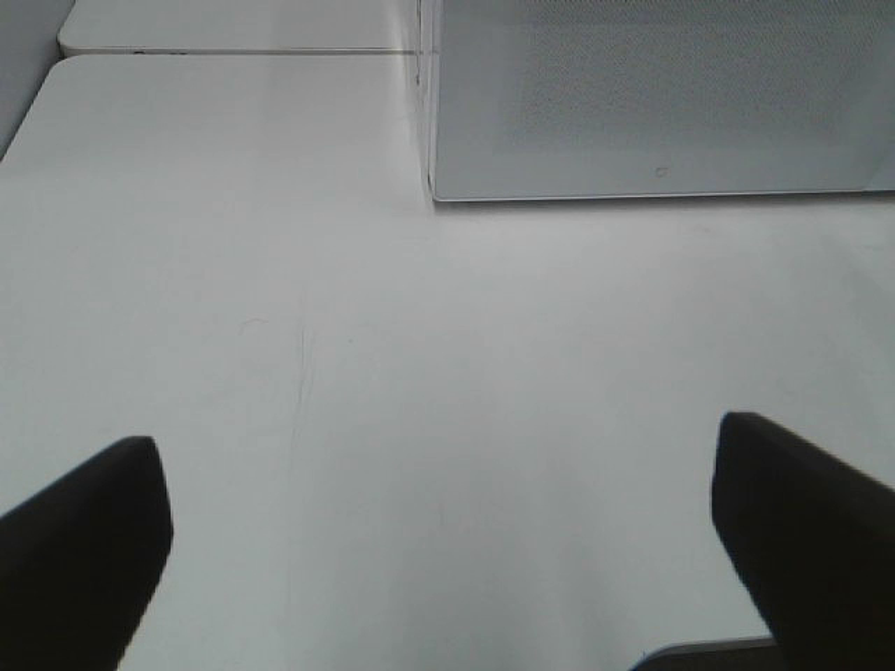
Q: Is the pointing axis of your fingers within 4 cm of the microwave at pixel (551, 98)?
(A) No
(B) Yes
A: A
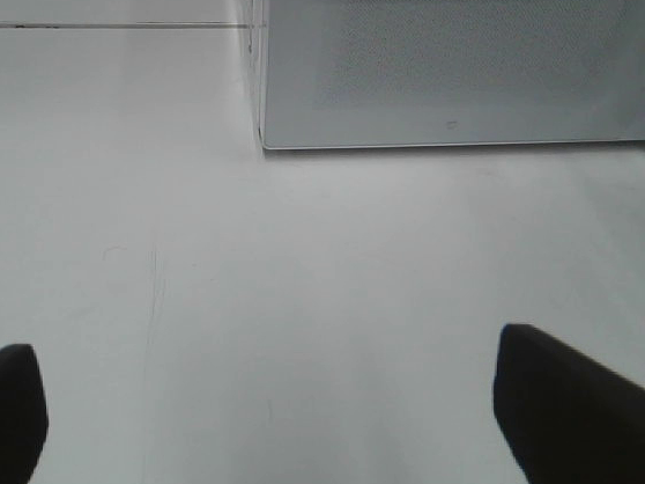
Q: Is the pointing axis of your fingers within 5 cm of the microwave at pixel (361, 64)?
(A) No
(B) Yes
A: A
